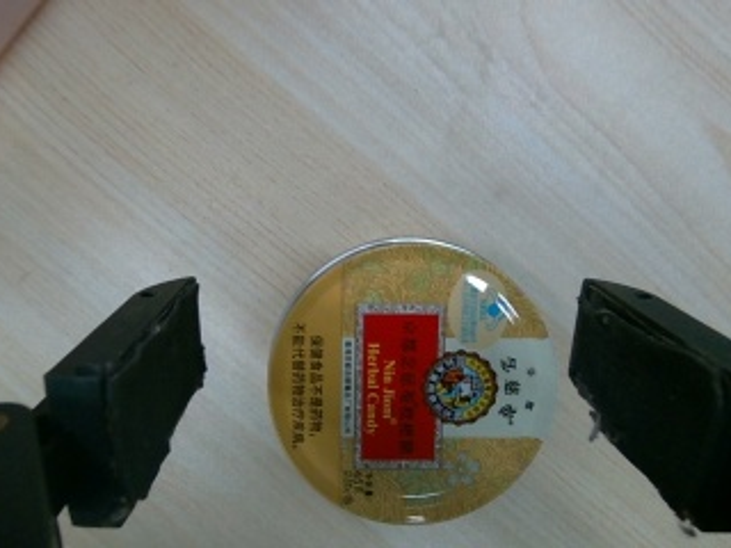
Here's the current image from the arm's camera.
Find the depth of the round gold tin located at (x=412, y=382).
11.9 cm

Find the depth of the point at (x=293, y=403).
11.8 cm

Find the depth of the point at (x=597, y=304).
9.1 cm

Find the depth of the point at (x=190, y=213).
13.6 cm

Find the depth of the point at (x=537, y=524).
15.0 cm

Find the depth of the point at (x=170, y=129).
13.4 cm

